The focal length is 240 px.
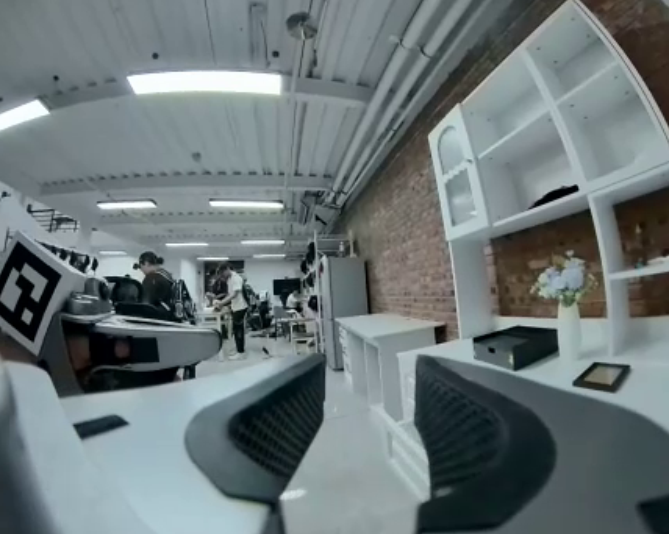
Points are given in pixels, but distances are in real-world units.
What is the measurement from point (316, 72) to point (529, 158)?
1786 mm

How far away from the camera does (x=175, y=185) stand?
3.07 metres

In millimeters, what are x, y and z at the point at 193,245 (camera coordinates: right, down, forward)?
(-2801, -369, 4384)

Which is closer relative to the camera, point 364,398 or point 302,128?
point 364,398

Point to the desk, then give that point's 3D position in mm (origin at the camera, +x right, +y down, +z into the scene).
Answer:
(546, 363), at (633, 316, 538)

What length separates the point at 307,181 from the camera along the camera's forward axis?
344.1 cm

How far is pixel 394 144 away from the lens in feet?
7.19

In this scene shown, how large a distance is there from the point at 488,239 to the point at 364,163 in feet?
5.80

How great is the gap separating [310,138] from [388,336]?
232.9cm

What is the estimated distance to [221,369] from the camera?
307.7cm

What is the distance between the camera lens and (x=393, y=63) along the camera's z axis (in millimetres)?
1187

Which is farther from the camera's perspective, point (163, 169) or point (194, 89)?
point (163, 169)

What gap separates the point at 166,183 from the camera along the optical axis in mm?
3050

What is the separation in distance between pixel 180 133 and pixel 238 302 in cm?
257.3

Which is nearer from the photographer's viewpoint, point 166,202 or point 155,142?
point 155,142

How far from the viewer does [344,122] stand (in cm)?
228.6

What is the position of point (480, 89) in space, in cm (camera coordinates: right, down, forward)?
(63.2, -78.0, 75.0)

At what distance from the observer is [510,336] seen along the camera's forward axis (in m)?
0.71
